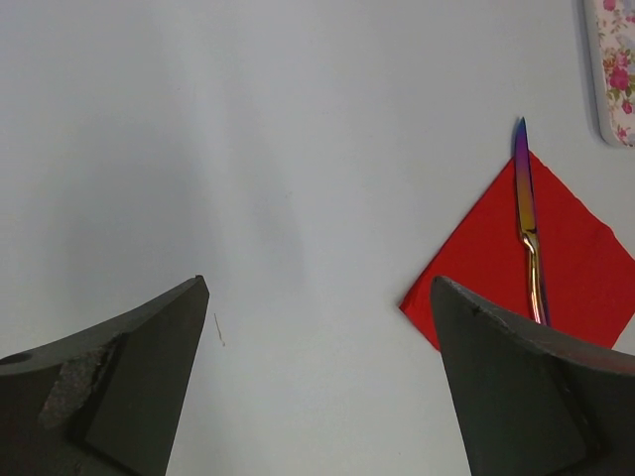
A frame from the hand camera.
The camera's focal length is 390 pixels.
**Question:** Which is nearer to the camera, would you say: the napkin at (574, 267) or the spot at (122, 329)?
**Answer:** The spot at (122, 329) is closer.

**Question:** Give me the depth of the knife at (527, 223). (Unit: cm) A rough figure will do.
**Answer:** It's roughly 35 cm from the lens.

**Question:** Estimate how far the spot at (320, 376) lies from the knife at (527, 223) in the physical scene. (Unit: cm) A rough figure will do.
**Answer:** My estimate is 23 cm.

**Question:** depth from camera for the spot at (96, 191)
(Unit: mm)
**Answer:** Close to 274 mm.

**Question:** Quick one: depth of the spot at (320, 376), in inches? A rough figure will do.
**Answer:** Maybe 12 in.

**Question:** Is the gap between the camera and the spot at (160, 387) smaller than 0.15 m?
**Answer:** yes

